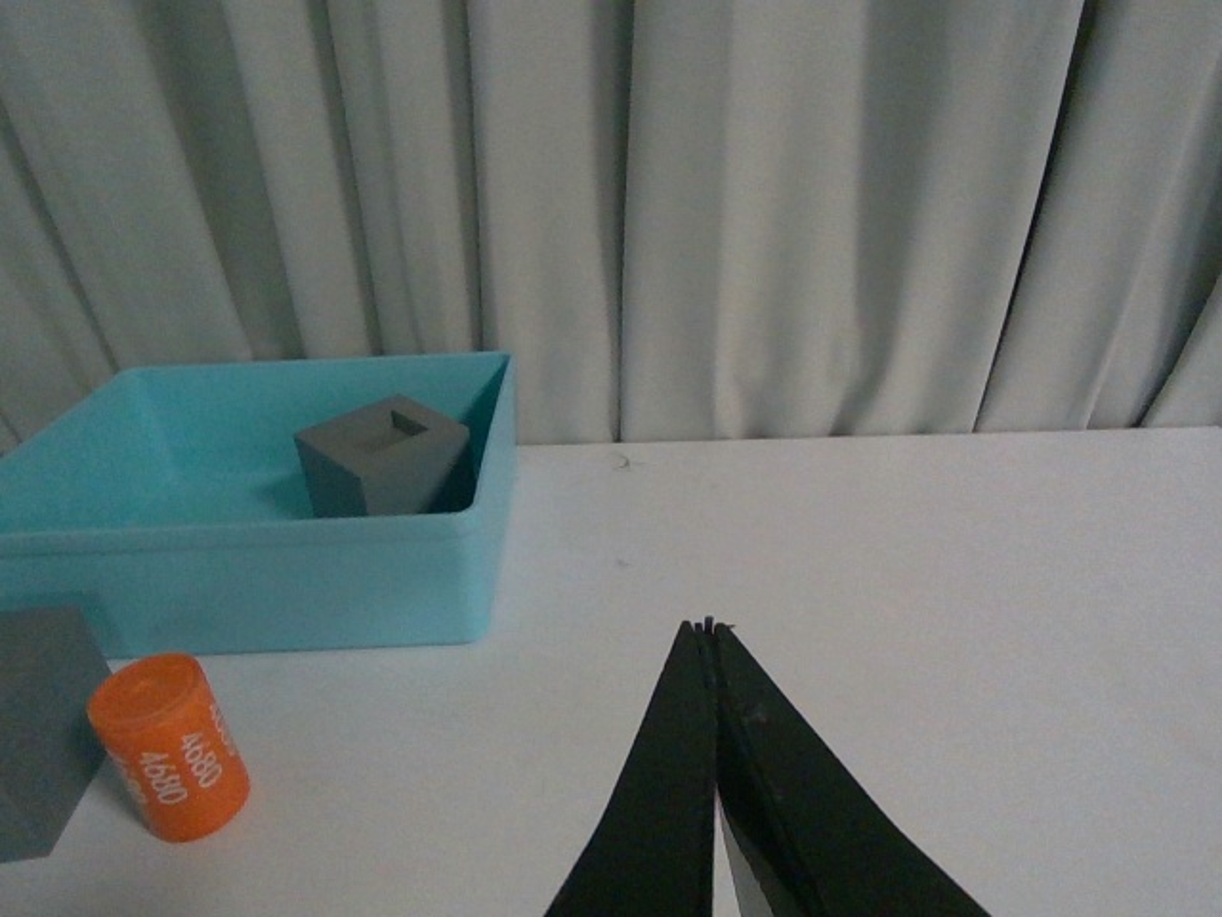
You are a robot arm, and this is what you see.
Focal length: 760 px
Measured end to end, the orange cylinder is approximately 9.2cm.
